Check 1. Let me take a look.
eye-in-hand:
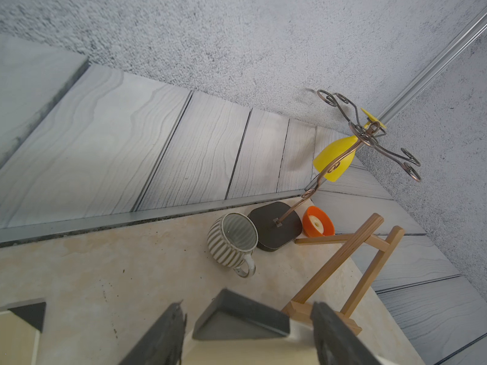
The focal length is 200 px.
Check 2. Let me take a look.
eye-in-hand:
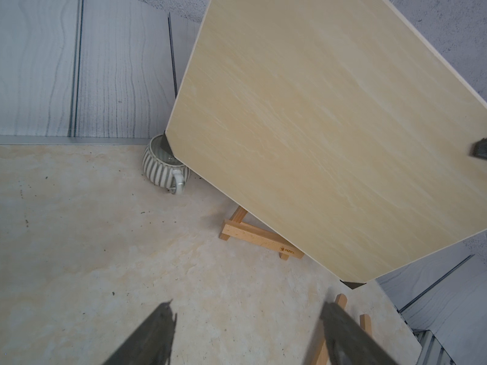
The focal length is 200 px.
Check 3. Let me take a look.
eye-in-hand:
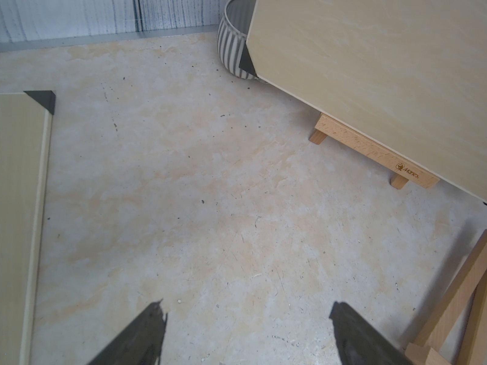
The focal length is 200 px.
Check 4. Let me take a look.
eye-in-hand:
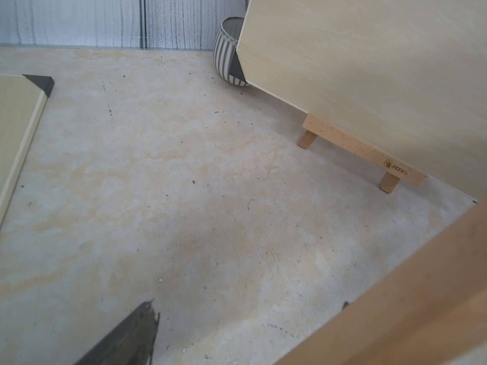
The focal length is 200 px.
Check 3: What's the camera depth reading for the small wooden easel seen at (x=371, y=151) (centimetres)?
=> Estimated at 28.8 cm.
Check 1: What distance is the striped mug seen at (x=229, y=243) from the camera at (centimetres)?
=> 37.6 cm, roughly.
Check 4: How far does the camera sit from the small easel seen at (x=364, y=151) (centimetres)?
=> I'd say 30.3 cm.
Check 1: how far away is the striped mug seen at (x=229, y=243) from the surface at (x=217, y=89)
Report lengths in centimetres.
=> Around 24.7 cm, point to point.
